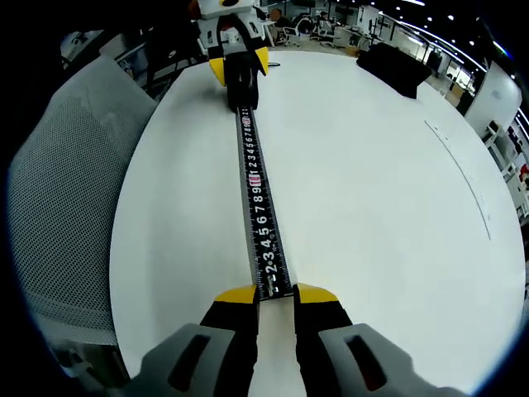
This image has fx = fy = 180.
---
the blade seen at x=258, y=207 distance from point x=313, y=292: 8.2 cm.
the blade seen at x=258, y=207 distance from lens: 14.8 cm.
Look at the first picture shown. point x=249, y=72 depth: 18.8 cm.
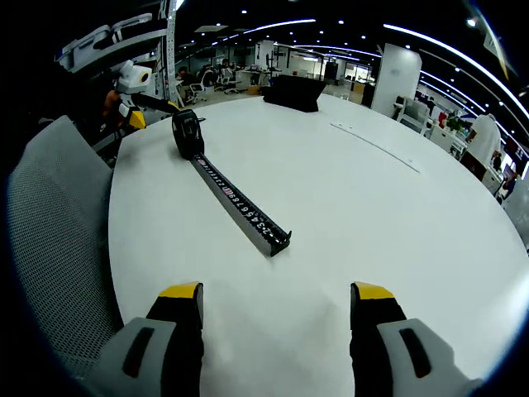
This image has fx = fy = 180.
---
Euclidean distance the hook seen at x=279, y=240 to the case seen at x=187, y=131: 24.7 cm.
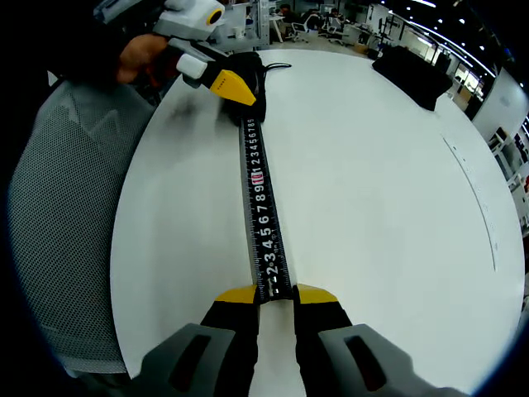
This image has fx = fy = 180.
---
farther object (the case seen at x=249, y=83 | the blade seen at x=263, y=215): The case.
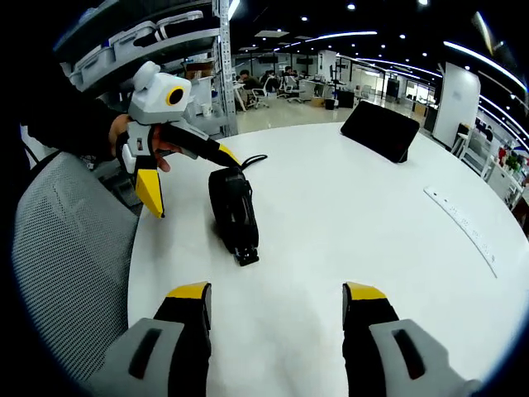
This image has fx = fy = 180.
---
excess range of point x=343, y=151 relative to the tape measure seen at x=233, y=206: 23.1 cm.
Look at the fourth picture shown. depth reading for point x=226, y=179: 18.3 cm.
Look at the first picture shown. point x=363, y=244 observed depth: 14.1 cm.
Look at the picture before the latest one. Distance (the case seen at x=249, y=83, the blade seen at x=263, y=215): 14.4 cm.
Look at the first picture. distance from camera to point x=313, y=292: 9.2 cm.
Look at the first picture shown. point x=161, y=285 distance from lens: 12.5 cm.
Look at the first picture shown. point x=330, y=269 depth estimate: 13.2 cm.
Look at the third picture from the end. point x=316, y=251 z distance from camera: 17.7 cm.
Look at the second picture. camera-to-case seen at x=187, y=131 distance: 26.8 cm.
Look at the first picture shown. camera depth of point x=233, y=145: 20.0 cm.
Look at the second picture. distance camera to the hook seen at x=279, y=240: 16.7 cm.
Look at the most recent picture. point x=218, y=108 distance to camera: 113.1 cm.
